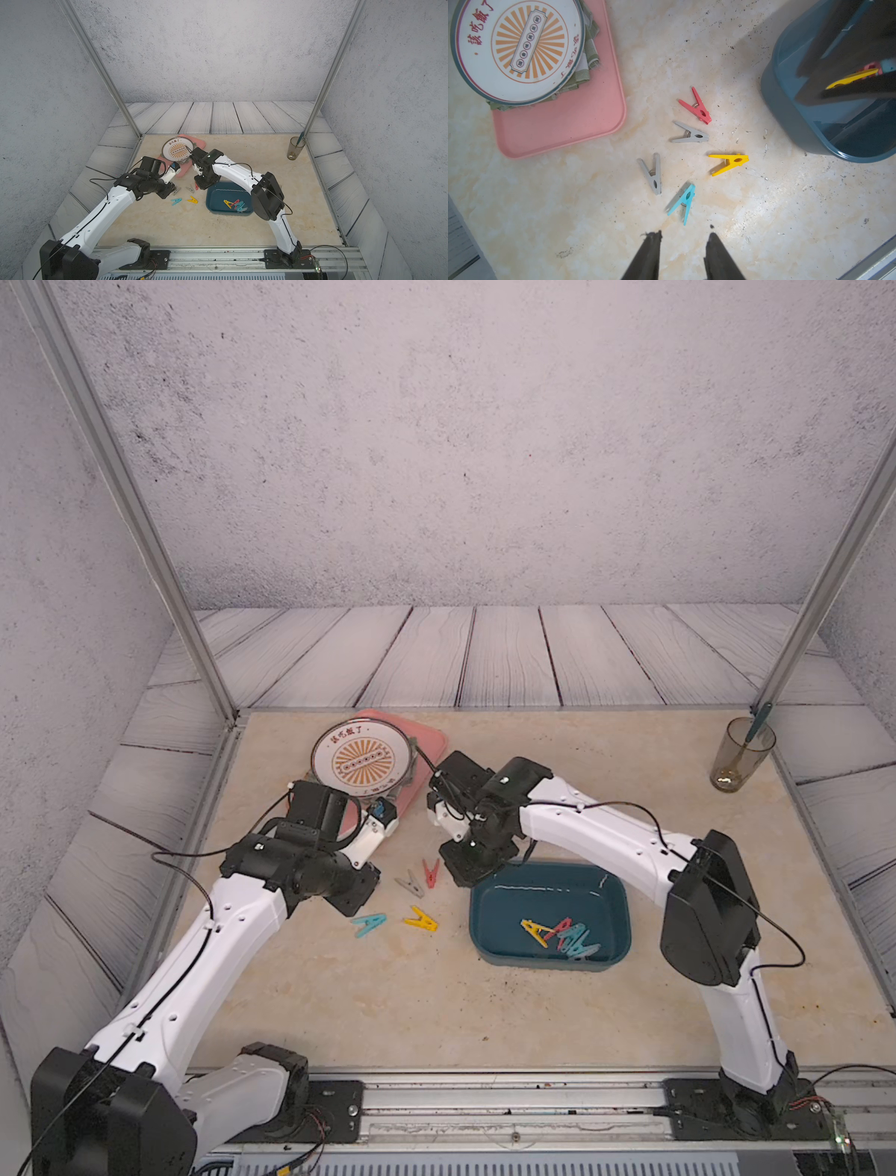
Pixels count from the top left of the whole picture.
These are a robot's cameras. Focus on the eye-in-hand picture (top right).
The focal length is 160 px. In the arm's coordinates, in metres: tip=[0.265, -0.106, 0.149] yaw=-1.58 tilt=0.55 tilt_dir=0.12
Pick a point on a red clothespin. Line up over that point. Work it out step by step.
Red clothespin: at (696, 106)
Going straight down, the gripper lands at: (683, 193)
Offset right in the image ≈ 0.021 m
Offset up in the image ≈ 0.118 m
Image right, in the arm's axes = (cos(yaw), sin(yaw)) = (cos(-1.58), sin(-1.58)) = (-0.009, -1.000)
Image up, in the arm's axes = (-sin(yaw), cos(yaw)) = (1.000, -0.009)
Move = offset right × image right + offset up × image up = 0.021 × (-0.009, -1.000) + 0.118 × (1.000, -0.009) = (0.118, -0.022) m
Goal = tip + move = (0.265, -0.106) + (0.118, -0.022) = (0.383, -0.128) m
Length of the move = √(0.118² + (-0.022)²) = 0.120 m
Lined up to begin with (within 0.02 m)? 0.120 ≥ 0.02, so no
